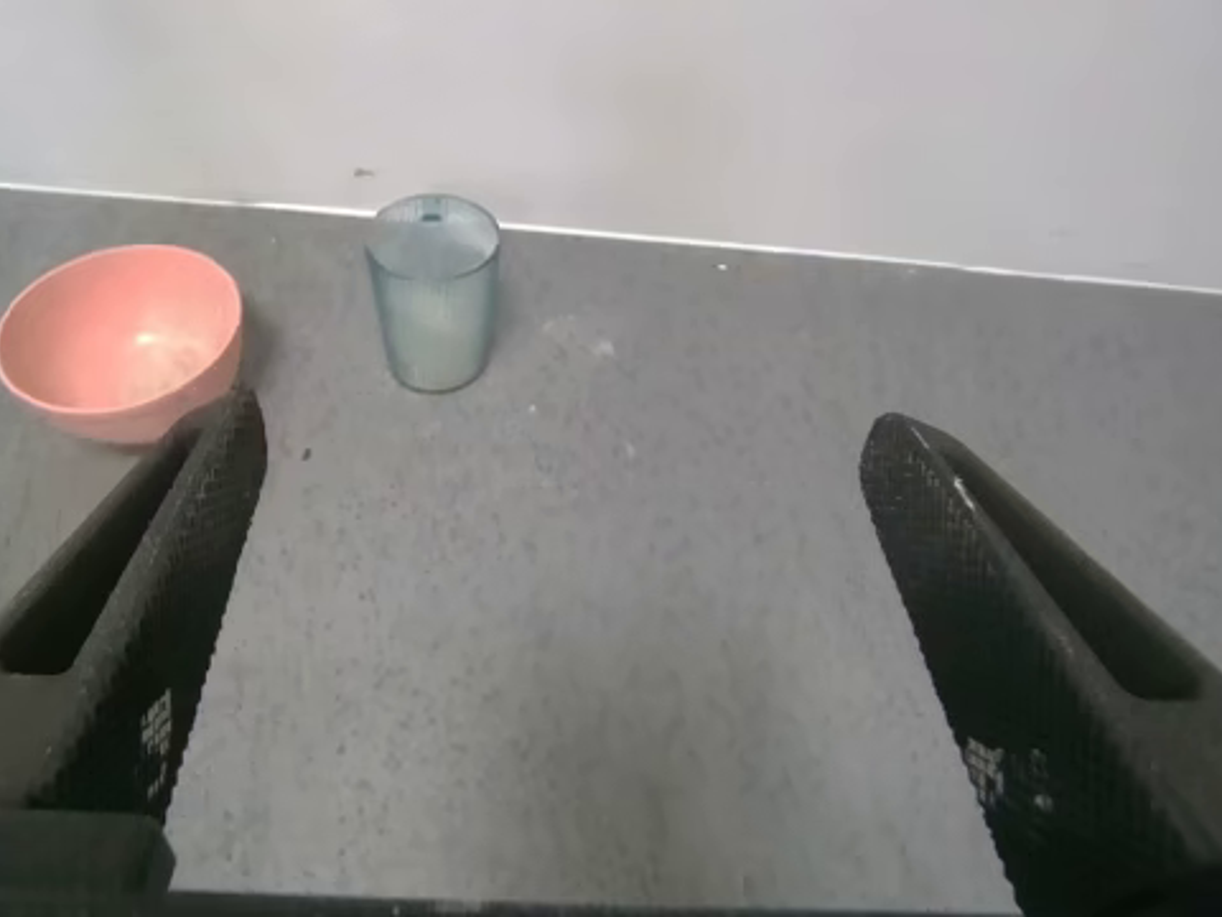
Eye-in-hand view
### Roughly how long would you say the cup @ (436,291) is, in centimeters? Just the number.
13.0

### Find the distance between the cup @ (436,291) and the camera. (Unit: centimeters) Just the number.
49.2

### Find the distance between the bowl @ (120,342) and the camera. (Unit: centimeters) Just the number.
56.4

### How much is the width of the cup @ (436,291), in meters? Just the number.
0.072

